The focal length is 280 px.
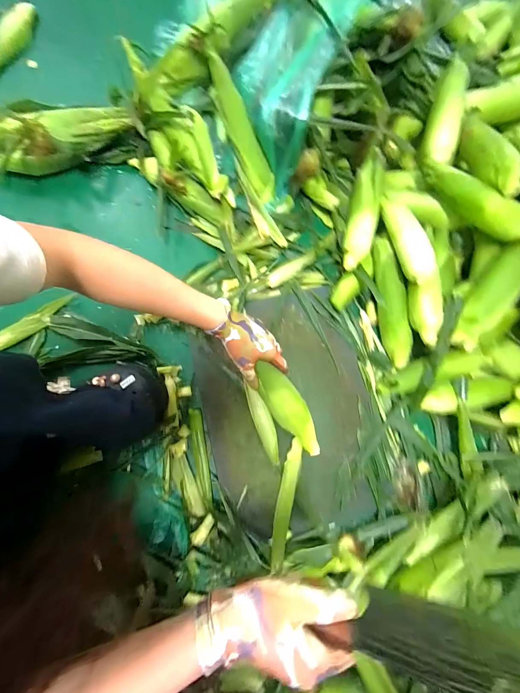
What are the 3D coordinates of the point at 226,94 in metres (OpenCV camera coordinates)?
(-0.062, -0.469, 0.523)

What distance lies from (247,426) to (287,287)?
0.277 m

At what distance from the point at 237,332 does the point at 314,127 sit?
0.392 m

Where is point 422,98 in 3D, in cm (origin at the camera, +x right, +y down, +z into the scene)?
(31.4, -48.0, 54.5)

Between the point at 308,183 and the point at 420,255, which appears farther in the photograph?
the point at 308,183

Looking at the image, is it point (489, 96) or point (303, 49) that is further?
point (489, 96)

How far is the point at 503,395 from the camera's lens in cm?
52.8

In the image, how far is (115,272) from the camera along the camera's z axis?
0.330m

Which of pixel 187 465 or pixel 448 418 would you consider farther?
pixel 448 418

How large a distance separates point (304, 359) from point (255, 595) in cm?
37.1

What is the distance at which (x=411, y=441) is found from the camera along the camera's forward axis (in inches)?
20.70

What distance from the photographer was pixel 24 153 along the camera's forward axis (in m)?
0.549

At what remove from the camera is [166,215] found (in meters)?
0.603

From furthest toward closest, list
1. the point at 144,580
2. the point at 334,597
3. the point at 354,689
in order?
1. the point at 144,580
2. the point at 354,689
3. the point at 334,597

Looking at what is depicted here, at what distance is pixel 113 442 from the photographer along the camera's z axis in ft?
1.665

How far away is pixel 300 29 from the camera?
48.4cm

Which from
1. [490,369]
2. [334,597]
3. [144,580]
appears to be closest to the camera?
[334,597]

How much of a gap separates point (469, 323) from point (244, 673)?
25.16 inches

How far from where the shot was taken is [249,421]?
51.3 centimetres

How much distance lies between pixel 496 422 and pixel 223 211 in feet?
2.205

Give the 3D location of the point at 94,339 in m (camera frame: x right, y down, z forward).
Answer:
(-0.316, -0.013, 0.538)

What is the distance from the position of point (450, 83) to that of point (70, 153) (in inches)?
29.24

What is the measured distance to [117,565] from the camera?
474 mm
